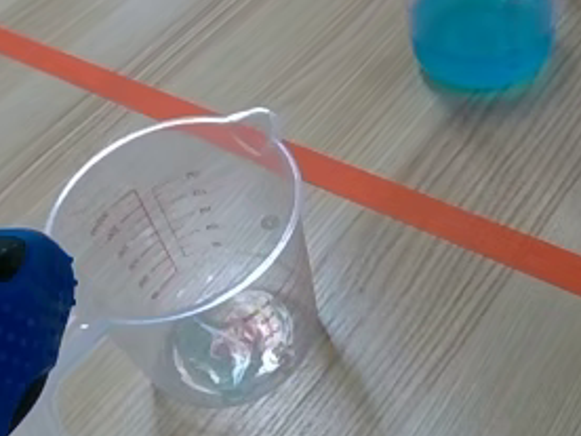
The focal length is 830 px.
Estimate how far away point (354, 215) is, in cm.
39.5
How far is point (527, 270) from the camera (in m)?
0.358
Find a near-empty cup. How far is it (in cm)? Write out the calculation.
Pixel: (186, 262)
Edge pixels: (75, 175), (220, 404)
Size in pixels = sqrt((220 - 75)**2 + (404 - 175)**2) = 271 px
Actual size ~ 10.8 cm
Distance = focal length * actual size / size in pixels = 830 * 10.8 / 271 = 33.1 cm
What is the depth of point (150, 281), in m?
0.354
